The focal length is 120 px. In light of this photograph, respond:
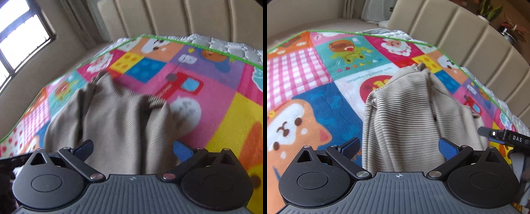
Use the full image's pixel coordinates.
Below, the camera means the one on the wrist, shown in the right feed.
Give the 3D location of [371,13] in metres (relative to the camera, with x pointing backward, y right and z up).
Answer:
(-1.017, -0.303, 1.043)

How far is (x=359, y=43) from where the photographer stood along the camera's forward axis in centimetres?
37.5

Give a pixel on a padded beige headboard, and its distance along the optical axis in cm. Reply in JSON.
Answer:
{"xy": [455, 27], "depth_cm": 51.6}

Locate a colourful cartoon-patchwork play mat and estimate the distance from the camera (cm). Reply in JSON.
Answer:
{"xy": [316, 91], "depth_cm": 21.3}

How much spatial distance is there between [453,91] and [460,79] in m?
0.112

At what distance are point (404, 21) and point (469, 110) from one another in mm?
657

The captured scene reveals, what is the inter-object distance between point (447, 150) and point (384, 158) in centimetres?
8.7

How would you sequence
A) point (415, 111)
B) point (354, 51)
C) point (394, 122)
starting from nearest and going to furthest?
point (394, 122)
point (415, 111)
point (354, 51)

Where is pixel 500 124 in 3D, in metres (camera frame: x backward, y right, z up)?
(-0.383, 0.427, -0.065)

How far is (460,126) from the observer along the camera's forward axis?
0.842 feet

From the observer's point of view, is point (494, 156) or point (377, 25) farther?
point (377, 25)

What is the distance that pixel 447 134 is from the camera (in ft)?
0.764

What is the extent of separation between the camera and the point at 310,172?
0.052 m

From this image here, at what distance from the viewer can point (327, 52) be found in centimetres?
29.6

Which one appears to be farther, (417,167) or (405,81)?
(405,81)

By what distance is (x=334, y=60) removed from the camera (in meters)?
0.287

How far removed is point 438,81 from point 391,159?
0.248 meters

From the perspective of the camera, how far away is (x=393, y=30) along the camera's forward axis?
0.686m

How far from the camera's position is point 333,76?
255 mm
